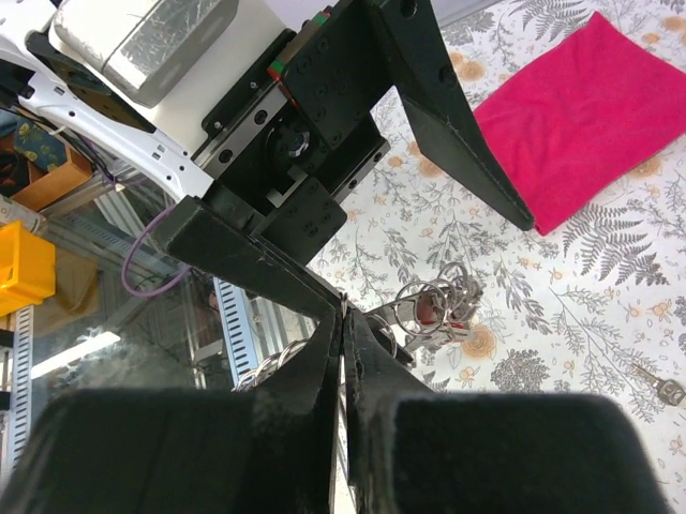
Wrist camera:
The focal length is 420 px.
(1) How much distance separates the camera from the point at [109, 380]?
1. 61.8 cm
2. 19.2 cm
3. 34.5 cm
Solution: 1
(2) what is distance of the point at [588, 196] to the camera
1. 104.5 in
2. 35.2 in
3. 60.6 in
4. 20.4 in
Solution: 4
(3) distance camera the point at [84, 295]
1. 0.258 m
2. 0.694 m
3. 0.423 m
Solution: 2
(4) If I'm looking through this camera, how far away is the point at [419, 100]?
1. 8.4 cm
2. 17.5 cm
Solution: 2
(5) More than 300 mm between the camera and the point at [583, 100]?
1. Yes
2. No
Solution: 1
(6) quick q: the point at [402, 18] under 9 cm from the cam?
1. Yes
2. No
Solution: 2
